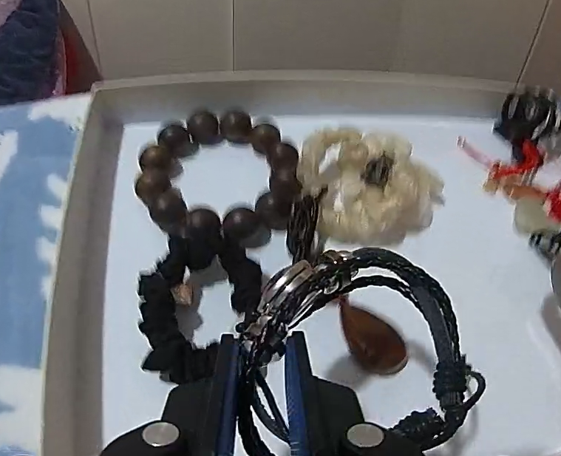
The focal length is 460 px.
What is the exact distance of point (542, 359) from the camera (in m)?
0.204

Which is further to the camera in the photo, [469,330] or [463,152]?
[463,152]

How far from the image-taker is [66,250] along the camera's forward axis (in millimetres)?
186

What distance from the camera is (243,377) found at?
112 mm

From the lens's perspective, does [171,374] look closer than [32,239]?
Yes

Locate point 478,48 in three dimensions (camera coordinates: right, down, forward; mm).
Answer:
(527, -475, 1063)

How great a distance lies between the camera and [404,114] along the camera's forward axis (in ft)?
0.994

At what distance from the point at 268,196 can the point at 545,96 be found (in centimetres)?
21.4

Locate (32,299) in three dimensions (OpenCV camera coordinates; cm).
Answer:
(-12.1, 3.5, 19.8)

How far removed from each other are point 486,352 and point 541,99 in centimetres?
18.5

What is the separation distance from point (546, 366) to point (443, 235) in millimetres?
94

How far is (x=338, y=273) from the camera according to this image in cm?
13.3

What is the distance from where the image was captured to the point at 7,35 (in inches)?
28.95

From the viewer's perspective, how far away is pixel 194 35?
3.159ft

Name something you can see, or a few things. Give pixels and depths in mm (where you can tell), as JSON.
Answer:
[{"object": "white tray", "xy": [84, 208], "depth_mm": 216}, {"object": "braided black bracelet", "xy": [378, 326]}, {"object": "beads", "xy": [216, 178], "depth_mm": 255}]

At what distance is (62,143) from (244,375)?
21.7 centimetres

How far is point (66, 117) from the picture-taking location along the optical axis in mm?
278

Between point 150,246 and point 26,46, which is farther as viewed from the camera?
point 26,46
